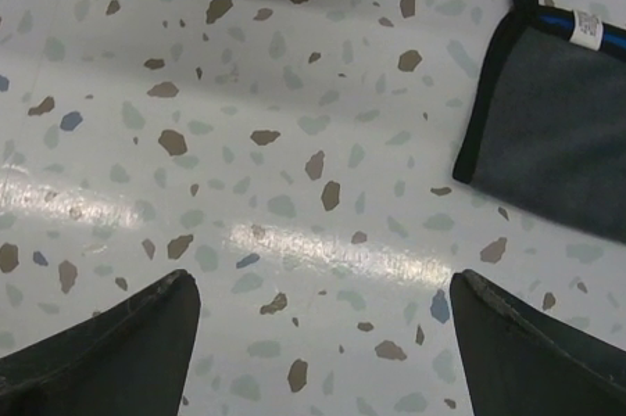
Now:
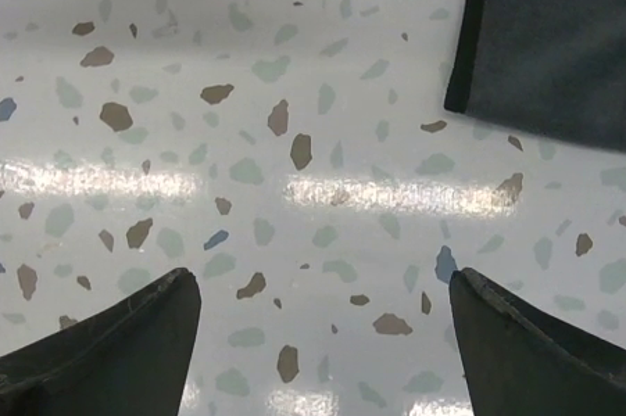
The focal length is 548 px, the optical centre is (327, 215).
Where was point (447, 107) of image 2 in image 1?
[455, 177]
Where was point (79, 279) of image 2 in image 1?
[118, 280]
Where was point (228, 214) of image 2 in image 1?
[261, 240]
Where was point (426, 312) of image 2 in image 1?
[420, 343]
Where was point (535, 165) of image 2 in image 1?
[517, 233]
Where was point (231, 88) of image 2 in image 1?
[277, 134]
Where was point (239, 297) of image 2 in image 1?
[262, 312]
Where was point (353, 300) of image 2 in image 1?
[360, 326]
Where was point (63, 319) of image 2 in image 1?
[96, 315]
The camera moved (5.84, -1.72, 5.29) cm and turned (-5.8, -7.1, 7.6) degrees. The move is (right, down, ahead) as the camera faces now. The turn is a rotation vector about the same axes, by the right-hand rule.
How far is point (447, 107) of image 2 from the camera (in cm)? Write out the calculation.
Same point in image 1: (455, 177)
Lens distortion: small
With the camera's turn undone = (455, 177) rotated by (5.8, 7.1, -7.6) degrees = (521, 96)
Disparity in x = 521 - 447 = 74 px
Pixels from centre = 521 - 327 = 194 px
Depth = (focal length * move right - pixels from centre * move ahead) / disparity = (548 * 5.84 - 194 * 5.29) / 74 = (3200.32 - 1026.26) / 74 = 2174.06 / 74 = 29.4 cm
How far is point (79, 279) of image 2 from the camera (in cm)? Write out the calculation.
Same point in image 1: (118, 280)
Lens distortion: small
With the camera's turn undone = (118, 280) rotated by (5.8, 7.1, -7.6) degrees = (200, 244)
Disparity in x = 200 - 79 = 121 px
Pixels from centre = 200 - 327 = -127 px
Depth = (focal length * move right - pixels from centre * move ahead) / disparity = (548 * 5.84 - (-127) * 5.29) / 121 = (3200.32 - (-671.83)) / 121 = 3872.15 / 121 = 32.0 cm
